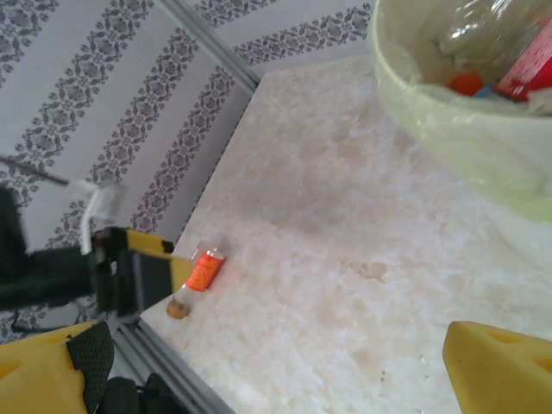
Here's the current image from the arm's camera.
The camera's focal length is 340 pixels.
the orange-labelled bottle at (200,271) camera distance:
645 millimetres
distance camera to pixel (184,172):
886 millimetres
sensor-to-pixel (451,122) distance:
160 millimetres
